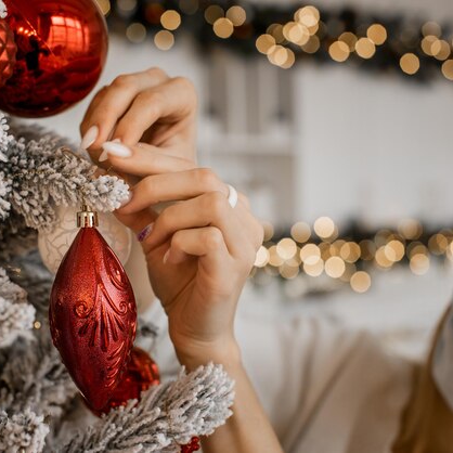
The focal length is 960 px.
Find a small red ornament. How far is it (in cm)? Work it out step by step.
Position in the image: (92, 313)
Opposite edges: (86, 207), (99, 409)
Apparent size = sqrt((99 - 86)^2 + (409 - 207)^2) = 202 px
Physical size: about 11.5 cm
Distance = focal length * physical size / apparent size = 960 * 11.5 / 202 = 54.7 cm
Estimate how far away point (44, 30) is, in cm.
57.2
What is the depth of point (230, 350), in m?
0.732
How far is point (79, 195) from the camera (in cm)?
53.6
